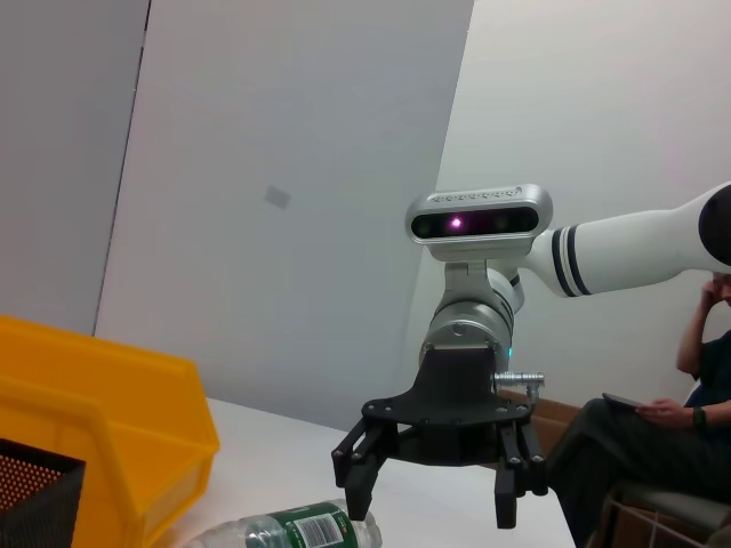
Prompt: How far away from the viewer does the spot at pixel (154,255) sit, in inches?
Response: It's roughly 35.5 in from the lens.

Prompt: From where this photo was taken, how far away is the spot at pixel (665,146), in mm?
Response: Estimated at 2269 mm.

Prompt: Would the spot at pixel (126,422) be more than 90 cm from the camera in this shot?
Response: nope

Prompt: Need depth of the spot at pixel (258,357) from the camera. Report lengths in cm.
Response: Roughly 92.0 cm from the viewpoint.

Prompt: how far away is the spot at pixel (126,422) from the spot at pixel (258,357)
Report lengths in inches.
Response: The distance is about 14.3 in.

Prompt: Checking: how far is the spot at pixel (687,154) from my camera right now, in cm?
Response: Around 227.2 cm.

